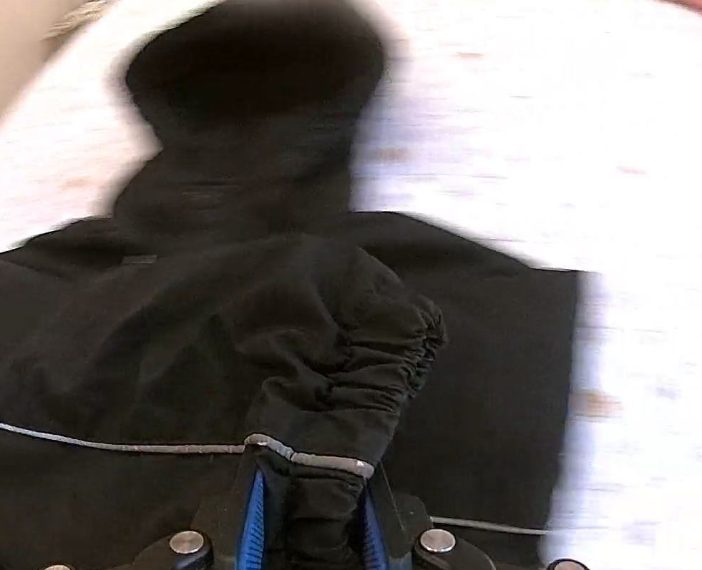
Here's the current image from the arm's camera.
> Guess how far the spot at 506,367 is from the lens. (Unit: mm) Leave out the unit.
278
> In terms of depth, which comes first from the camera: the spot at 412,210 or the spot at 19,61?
spot at 412,210
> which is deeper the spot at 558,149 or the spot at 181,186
spot at 558,149
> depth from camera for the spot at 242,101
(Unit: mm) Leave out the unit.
393
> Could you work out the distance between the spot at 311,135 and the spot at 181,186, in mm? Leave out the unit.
125
